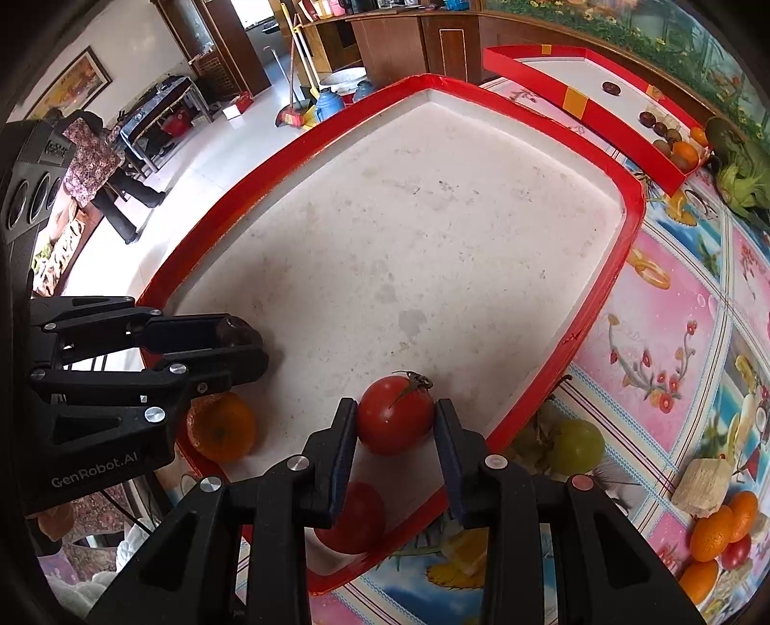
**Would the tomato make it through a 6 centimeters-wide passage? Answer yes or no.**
yes

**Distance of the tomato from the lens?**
around 10.4 centimeters

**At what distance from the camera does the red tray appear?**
around 12.1 centimeters

